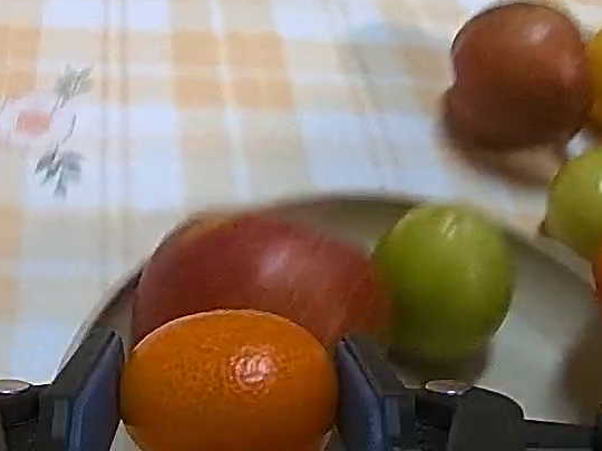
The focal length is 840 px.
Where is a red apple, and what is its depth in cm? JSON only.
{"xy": [244, 262], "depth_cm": 20.1}
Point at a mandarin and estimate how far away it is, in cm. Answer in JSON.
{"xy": [226, 398], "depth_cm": 13.2}
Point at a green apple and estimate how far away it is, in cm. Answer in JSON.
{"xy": [443, 262], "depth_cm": 23.1}
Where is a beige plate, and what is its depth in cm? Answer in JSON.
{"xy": [554, 356], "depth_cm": 25.7}
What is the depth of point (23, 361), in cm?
24.1
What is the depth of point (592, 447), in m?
0.093
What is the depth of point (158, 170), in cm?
30.5
